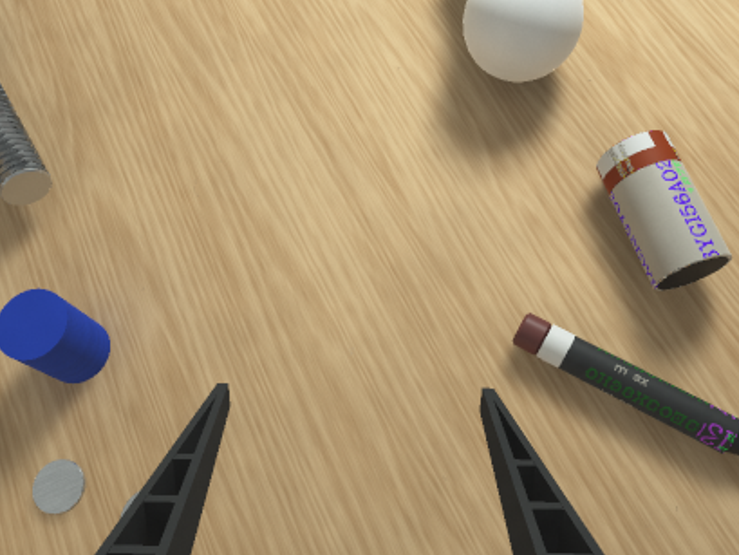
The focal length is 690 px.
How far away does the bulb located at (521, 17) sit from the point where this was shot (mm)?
245

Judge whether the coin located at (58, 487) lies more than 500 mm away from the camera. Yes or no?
no

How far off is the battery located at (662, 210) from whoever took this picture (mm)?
230

